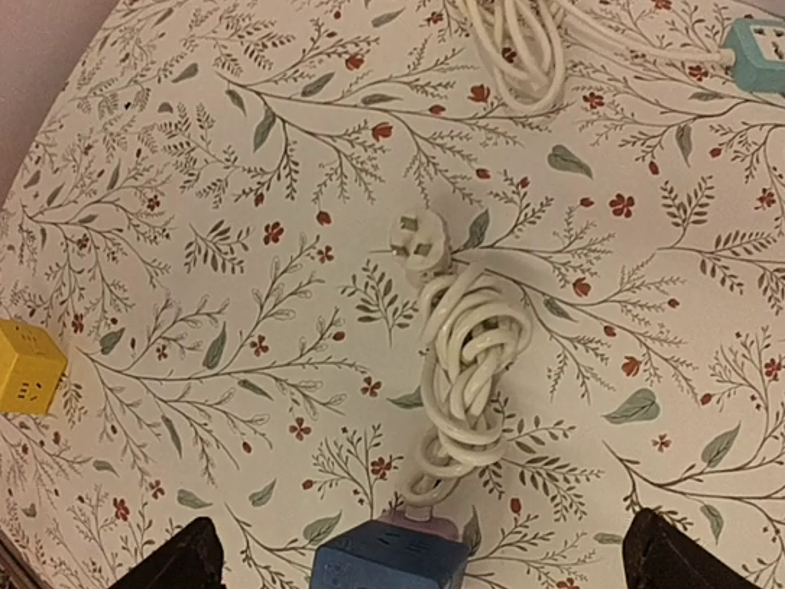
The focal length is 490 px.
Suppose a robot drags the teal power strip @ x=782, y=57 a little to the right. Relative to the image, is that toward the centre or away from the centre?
away from the centre
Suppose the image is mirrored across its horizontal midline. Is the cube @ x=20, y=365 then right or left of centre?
left
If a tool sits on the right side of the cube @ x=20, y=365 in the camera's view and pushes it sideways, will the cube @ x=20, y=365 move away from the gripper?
yes
